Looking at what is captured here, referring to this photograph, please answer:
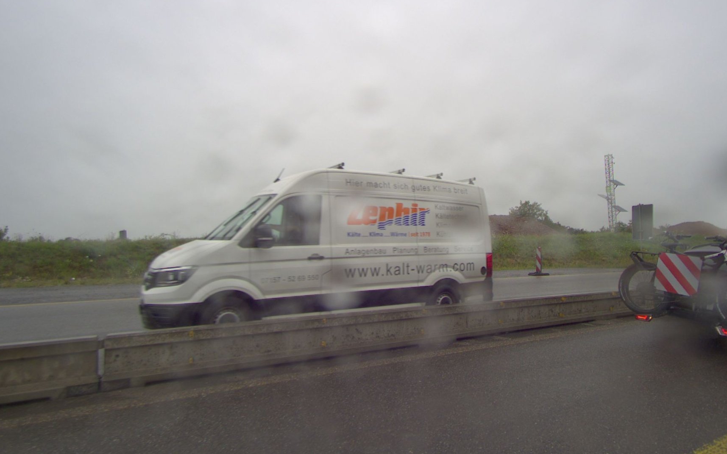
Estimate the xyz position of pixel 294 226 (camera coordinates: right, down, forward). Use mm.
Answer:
(-990, -2, 6009)

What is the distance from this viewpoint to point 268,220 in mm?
5918

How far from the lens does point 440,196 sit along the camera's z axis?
24.1 ft

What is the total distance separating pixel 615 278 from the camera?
17.8 ft

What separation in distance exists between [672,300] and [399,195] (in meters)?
3.94

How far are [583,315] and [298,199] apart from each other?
4.21m

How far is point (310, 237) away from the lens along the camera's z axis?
6.15 meters

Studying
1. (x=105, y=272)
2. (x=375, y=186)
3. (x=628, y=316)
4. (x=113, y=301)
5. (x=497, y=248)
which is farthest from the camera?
(x=105, y=272)

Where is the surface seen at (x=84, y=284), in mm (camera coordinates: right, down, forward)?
(-8115, 1604, 12301)

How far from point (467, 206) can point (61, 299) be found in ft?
29.7

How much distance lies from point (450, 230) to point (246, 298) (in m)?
3.64

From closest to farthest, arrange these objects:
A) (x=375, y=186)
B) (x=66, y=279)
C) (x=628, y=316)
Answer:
(x=628, y=316) < (x=375, y=186) < (x=66, y=279)

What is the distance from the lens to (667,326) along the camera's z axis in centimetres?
503

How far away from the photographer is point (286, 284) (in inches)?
232

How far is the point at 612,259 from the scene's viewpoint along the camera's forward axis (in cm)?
546

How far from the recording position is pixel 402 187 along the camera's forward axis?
6.95 meters

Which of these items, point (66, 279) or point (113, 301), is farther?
point (66, 279)

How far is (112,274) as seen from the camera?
53.1ft

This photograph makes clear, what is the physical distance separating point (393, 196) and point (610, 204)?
311cm

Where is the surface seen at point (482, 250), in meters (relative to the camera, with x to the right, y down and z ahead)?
(2.19, 0.41, 7.63)

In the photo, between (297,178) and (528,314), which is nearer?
(297,178)

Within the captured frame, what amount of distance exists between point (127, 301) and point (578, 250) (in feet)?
29.1

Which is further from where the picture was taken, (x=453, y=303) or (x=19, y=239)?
(x=19, y=239)
